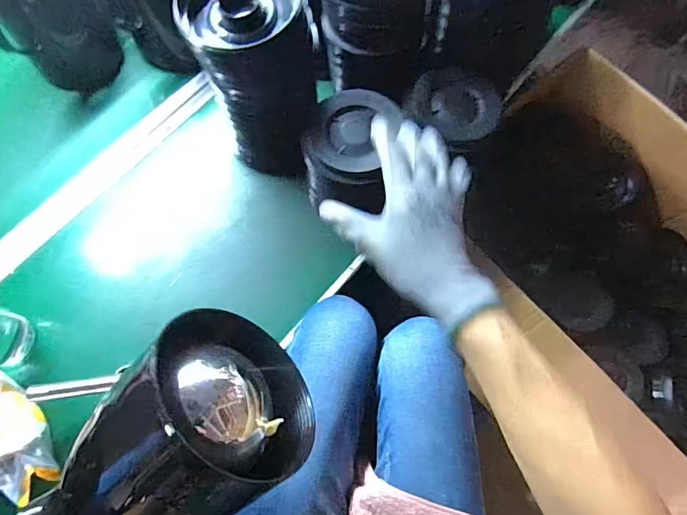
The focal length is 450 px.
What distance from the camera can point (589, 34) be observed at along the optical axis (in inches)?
50.13

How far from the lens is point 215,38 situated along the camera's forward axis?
46.3 cm

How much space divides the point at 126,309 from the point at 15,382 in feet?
0.471

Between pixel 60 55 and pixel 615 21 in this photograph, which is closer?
pixel 60 55

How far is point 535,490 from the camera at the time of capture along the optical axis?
0.344 meters

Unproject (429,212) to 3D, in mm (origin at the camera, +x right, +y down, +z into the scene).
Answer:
(73, -38, 382)

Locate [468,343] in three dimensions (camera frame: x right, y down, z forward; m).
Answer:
(0.097, 0.067, 0.354)

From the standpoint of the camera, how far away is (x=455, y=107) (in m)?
0.552

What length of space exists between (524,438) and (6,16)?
716 mm

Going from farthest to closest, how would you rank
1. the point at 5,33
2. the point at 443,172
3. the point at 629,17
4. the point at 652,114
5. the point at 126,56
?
the point at 629,17
the point at 652,114
the point at 126,56
the point at 5,33
the point at 443,172

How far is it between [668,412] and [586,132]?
52.2 centimetres

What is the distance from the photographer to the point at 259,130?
589mm

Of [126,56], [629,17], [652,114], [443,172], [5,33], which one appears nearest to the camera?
[443,172]

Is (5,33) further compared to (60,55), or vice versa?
(60,55)

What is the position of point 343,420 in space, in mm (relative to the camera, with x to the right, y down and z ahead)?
(0, 181, 502)

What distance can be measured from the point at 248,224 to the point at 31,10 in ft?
1.242

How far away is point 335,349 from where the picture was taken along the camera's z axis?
1.639ft

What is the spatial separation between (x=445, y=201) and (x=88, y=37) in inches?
23.02

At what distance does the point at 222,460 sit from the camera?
31.1cm

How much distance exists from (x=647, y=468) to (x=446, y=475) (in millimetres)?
326

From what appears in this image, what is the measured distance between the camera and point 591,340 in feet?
2.741

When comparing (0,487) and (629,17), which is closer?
(0,487)

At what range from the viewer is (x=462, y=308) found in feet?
1.169
